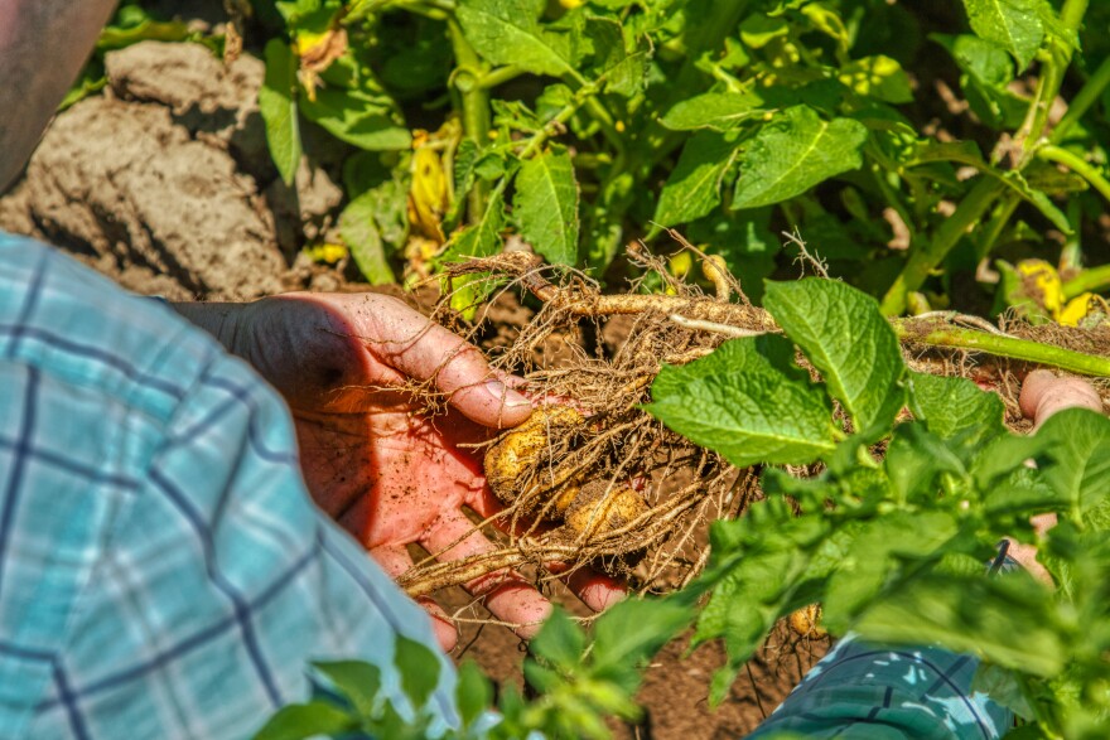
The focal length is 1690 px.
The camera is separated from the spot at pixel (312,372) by 30in.
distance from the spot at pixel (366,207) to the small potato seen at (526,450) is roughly 12in
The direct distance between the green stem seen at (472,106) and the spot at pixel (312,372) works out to 10in.
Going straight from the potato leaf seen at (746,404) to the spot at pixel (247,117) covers 22in.
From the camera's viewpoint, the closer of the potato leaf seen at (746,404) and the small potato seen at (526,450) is the potato leaf.
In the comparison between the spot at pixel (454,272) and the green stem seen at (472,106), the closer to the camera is the spot at pixel (454,272).
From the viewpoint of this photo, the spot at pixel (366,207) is 40in away.
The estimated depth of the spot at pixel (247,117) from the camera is 41in.
